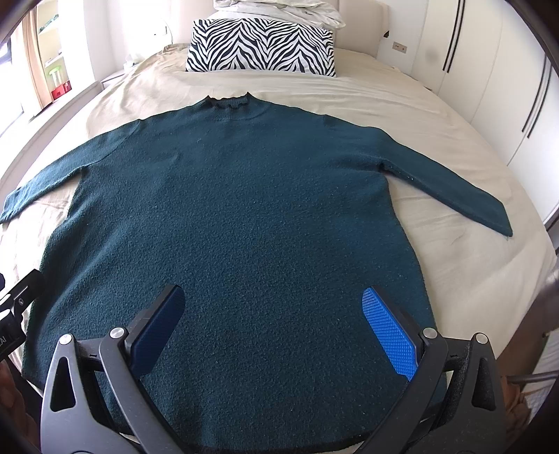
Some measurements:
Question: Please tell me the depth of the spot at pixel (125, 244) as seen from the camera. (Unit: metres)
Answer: Approx. 0.212m

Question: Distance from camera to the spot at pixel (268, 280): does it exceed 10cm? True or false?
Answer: True

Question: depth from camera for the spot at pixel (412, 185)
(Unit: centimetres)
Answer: Approx. 32.2cm

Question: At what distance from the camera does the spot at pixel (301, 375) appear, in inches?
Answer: Approx. 6.0in

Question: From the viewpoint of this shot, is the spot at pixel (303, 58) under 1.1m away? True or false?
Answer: True

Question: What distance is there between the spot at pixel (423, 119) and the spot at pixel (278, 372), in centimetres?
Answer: Approx. 77.8cm

